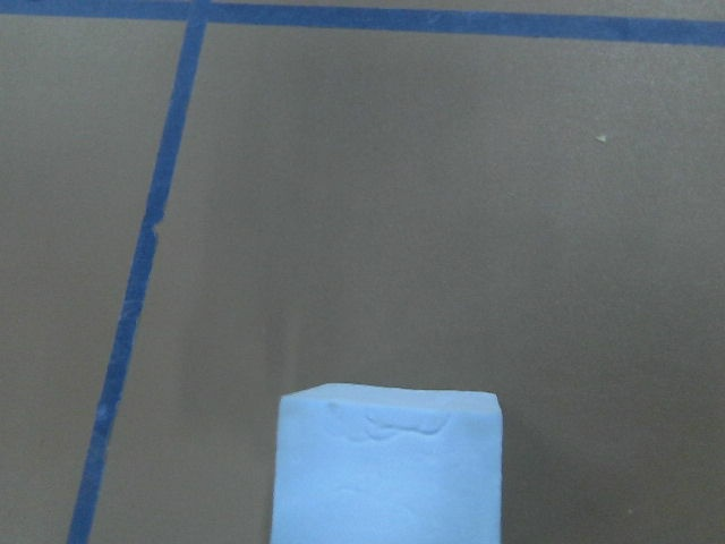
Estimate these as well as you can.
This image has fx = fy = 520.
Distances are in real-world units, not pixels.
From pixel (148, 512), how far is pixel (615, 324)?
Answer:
around 0.195m
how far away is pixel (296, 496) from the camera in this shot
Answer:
around 0.142m
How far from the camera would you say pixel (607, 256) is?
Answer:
around 0.190m
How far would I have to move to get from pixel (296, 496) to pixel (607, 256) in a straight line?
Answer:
around 0.135m
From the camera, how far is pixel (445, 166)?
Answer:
around 0.207m
